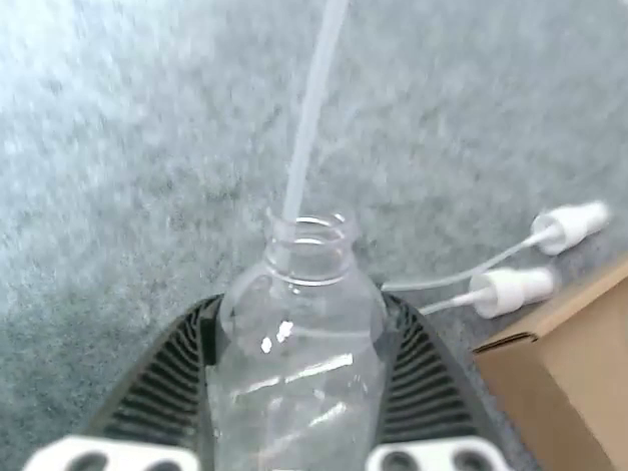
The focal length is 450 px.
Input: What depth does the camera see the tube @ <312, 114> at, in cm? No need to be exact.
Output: about 26 centimetres
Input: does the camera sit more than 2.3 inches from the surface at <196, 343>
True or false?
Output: true
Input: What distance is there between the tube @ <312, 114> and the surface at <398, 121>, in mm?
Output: about 52 millimetres
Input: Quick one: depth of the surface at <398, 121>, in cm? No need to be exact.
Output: about 27 centimetres
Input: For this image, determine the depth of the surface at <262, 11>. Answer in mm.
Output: about 283 millimetres
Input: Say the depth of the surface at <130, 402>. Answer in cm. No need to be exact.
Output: about 9 centimetres
